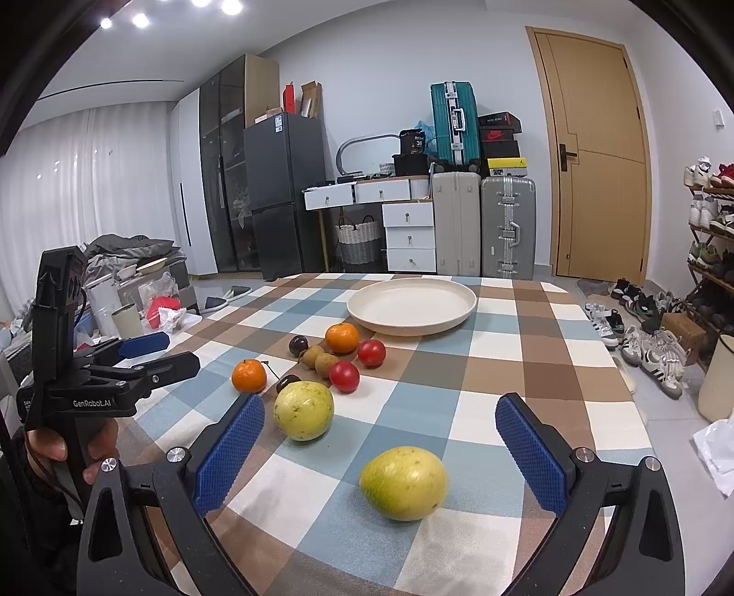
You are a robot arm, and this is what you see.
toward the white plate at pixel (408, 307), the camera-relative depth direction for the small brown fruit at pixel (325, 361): farther
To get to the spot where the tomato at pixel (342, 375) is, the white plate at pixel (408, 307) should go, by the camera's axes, 3.2 inches to the left, 2.9 inches down and 7.2 inches back.
